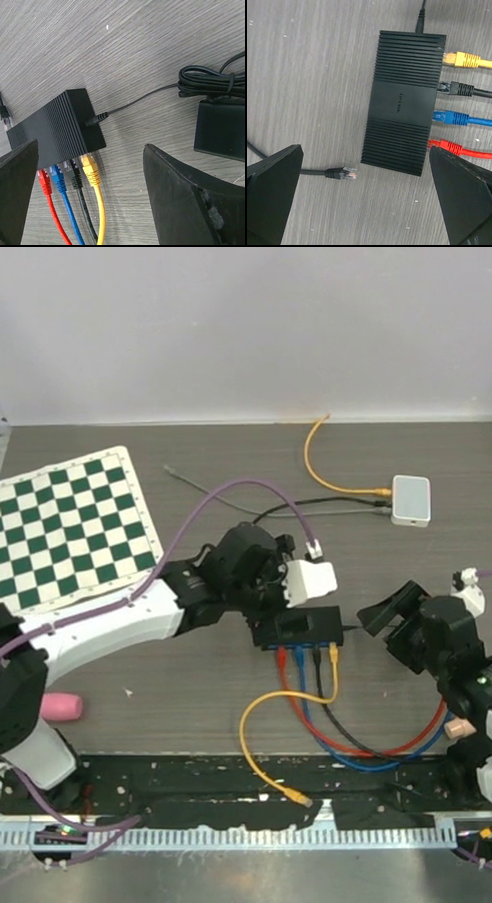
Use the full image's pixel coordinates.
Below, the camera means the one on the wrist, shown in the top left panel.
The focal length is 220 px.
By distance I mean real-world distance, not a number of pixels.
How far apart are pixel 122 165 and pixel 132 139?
0.029m

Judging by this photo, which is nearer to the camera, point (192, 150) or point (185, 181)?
point (185, 181)

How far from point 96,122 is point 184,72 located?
0.304 ft

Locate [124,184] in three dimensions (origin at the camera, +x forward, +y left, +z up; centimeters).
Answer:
(22.2, -0.2, -6.2)

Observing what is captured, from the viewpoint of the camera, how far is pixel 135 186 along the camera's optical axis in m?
0.215

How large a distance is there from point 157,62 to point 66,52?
0.109 meters

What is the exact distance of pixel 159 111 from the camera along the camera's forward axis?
0.628ft

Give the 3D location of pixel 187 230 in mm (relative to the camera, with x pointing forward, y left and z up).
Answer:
(83, -23, -39)

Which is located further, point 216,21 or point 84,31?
point 84,31

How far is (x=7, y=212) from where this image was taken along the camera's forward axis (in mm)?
94

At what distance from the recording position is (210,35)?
16.3 cm

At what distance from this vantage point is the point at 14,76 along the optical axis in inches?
12.00

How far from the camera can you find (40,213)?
315 mm

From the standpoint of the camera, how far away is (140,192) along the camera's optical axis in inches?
8.39

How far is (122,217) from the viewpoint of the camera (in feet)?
0.751

